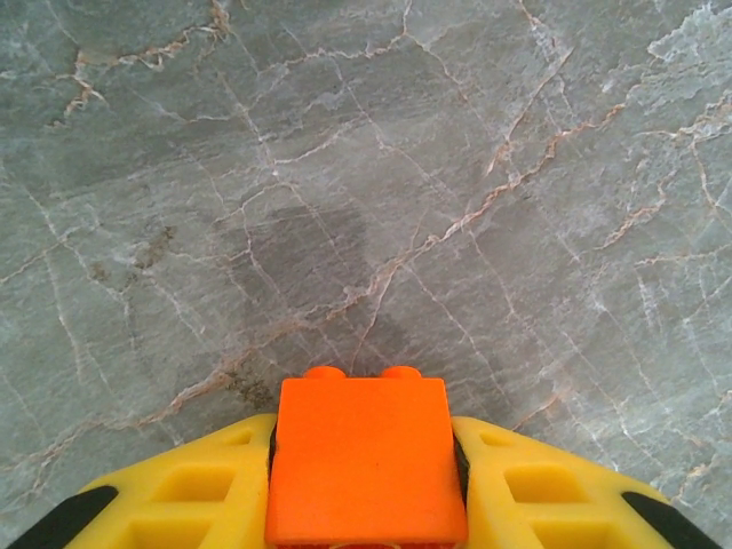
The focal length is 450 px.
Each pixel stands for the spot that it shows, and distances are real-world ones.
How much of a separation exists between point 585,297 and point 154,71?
0.109m

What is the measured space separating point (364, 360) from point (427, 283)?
0.022m

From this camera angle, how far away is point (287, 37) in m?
0.096

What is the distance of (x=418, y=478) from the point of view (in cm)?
7.4

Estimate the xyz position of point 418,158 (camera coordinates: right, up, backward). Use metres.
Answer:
(0.013, 0.026, -0.101)

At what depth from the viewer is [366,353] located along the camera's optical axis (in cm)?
10.1

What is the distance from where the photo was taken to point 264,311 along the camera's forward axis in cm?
9.7

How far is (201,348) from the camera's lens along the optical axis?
0.096 meters

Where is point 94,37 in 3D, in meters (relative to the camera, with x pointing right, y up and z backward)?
(-0.054, 0.048, -0.091)

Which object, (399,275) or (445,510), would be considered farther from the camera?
(399,275)

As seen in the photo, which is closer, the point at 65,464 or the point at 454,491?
the point at 454,491

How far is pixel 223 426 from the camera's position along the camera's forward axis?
97mm

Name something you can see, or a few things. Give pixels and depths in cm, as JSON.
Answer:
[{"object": "grey marbled tabletop", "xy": [366, 172], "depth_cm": 9.9}, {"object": "small orange plastic lego brick", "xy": [366, 480], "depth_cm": 7.4}]

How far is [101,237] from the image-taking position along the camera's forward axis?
0.092 m

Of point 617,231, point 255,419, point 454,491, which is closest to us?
point 454,491

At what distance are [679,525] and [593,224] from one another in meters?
0.069

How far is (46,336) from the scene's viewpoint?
0.091 m

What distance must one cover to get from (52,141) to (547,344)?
11.7cm
